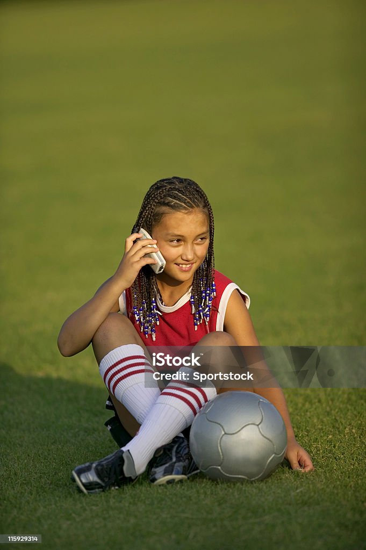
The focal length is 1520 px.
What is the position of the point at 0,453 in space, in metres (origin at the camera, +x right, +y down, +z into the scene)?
(-1.00, 0.99, 8.41)

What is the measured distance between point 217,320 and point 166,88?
40.2 meters

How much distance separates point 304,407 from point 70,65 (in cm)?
4111

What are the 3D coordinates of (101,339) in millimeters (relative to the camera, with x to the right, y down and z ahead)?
(-400, 319, 7516)

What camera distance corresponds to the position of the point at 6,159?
38.6m

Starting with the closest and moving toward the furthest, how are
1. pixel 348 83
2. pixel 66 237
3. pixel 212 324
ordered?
pixel 212 324, pixel 66 237, pixel 348 83

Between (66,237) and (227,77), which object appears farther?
(227,77)

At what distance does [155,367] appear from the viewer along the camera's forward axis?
784 centimetres

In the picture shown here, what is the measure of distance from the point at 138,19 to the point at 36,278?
29.0 m

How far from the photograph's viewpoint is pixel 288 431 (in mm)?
7641

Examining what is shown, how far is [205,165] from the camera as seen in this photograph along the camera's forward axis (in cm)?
3512

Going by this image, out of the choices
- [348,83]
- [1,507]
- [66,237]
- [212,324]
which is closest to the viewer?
[1,507]

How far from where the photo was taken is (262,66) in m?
49.4

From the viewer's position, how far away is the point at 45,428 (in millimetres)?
9609

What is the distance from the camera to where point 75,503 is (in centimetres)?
650

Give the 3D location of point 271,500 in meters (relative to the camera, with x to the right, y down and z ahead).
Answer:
(0.37, 0.93, 6.28)

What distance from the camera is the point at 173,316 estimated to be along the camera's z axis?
819 cm

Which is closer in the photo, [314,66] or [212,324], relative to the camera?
[212,324]

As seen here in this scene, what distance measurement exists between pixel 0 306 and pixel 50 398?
6457mm

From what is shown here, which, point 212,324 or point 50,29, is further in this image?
point 50,29

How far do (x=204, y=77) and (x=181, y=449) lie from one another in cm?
4230

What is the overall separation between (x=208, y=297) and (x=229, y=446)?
4.80 feet

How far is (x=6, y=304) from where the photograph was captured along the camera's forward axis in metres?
17.5
